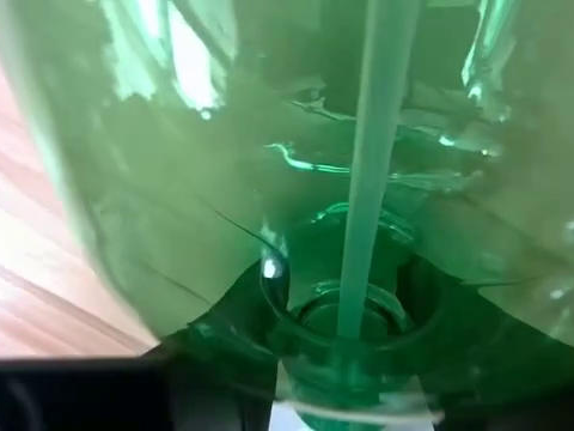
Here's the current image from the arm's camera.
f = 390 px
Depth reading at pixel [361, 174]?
10.3 cm
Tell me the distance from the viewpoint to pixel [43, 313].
13.5 cm
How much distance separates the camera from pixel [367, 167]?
10.2 cm
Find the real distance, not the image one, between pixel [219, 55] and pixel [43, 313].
10.4 cm
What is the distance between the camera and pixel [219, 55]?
10.0 cm
